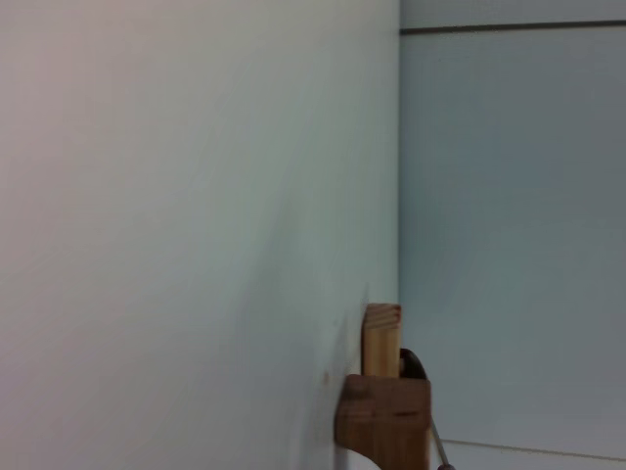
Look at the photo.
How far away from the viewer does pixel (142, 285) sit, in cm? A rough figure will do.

6

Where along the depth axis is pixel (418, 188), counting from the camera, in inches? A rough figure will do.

18

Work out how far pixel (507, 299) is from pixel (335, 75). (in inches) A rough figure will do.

14

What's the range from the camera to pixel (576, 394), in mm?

520

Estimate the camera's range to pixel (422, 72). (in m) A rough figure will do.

0.43

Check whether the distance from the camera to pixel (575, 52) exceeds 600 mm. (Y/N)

N

